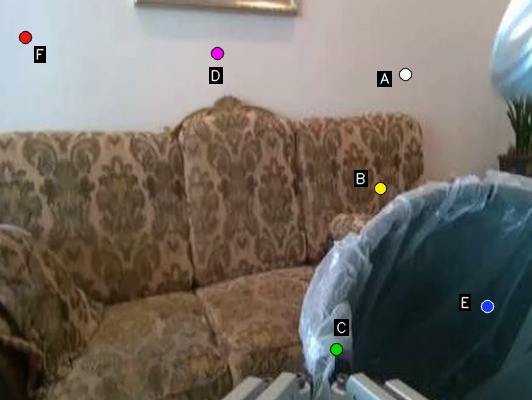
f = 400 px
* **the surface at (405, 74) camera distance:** 242 centimetres
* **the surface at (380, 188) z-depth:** 199 centimetres
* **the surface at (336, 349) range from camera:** 20 centimetres
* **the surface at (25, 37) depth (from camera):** 176 centimetres
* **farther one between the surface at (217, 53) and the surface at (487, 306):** the surface at (217, 53)
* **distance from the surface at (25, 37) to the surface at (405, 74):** 197 centimetres
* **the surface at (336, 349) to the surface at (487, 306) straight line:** 13 centimetres
